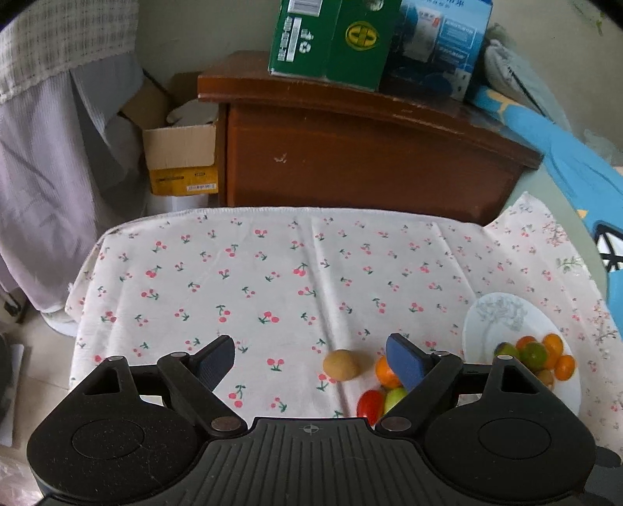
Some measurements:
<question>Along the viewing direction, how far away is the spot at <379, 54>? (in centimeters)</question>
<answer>About 23.2 centimeters.</answer>
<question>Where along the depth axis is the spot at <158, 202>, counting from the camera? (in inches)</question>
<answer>About 18.8 inches.</answer>
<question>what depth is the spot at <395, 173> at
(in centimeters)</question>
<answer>About 36.1 centimeters.</answer>
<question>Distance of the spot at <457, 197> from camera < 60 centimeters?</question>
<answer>Yes.</answer>
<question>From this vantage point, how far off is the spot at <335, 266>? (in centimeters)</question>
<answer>About 32.0 centimeters.</answer>
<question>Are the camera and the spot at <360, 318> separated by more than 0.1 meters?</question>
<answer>Yes.</answer>
